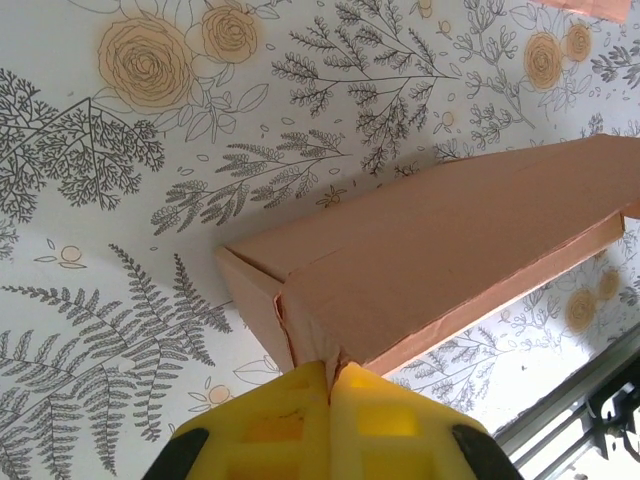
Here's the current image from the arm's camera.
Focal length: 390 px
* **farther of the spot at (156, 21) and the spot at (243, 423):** The spot at (156, 21).
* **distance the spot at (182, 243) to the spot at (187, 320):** 0.039 m.
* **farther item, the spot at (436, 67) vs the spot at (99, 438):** The spot at (436, 67).
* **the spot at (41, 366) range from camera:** 0.170 m.
